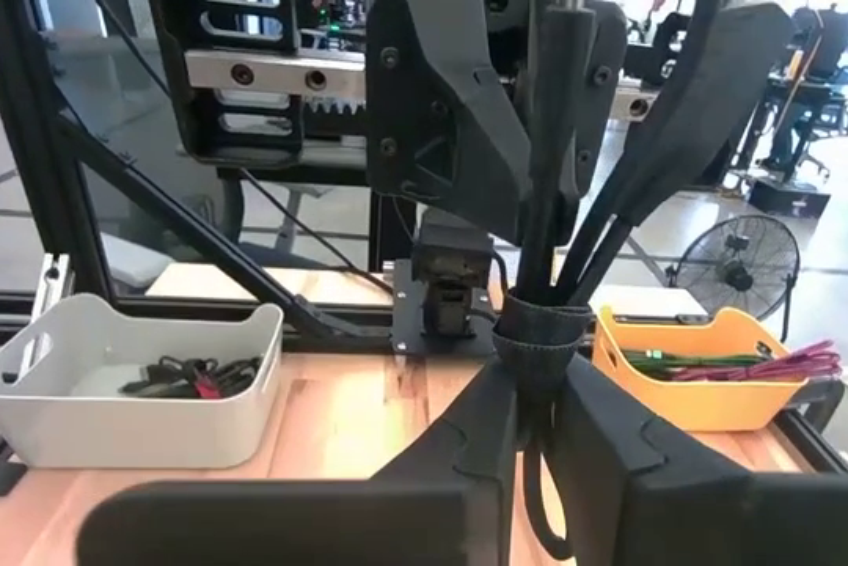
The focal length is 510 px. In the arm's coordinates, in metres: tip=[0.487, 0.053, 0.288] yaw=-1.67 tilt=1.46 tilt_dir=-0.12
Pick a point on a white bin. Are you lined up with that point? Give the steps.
White bin: at (73, 425)
Where the gripper would land if it went straight down: (534, 372)
Gap right in the picture ≈ -0.281 m
Gap up in the picture ≈ 0.191 m (measured parallel to the ground, though from here the point appears below the landing spot)
Picture right, in the arm's axes = (cos(yaw), sin(yaw)) = (cos(-1.67), sin(-1.67)) = (-0.099, -0.995)
Picture up, in the arm's axes = (-sin(yaw), cos(yaw)) = (0.995, -0.099)
Move = gap right × picture right + gap up × picture up = -0.281 × (-0.099, -0.995) + 0.191 × (0.995, -0.099) = (0.218, 0.261) m
Target = tip + move = (0.487, 0.053) + (0.218, 0.261) = (0.705, 0.314) m
Distance to move = √(0.218² + 0.261²) = 0.340 m
Lined up (within 0.02 m)? 0.340 ≥ 0.02, so no
